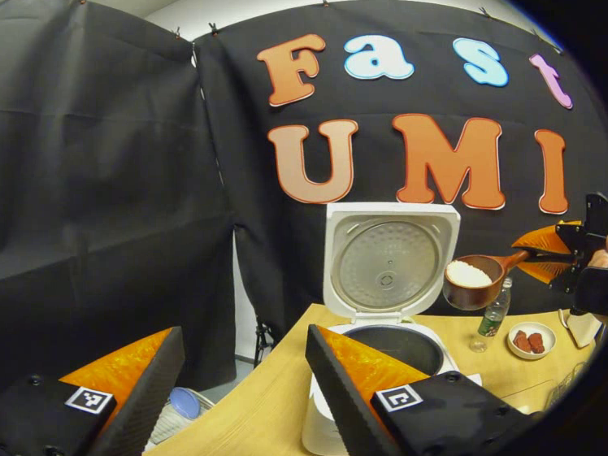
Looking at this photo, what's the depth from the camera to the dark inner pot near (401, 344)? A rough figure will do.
45 centimetres
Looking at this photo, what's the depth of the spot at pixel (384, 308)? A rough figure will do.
48 centimetres
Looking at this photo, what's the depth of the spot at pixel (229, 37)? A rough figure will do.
92 centimetres
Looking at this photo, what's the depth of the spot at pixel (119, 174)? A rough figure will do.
57 centimetres
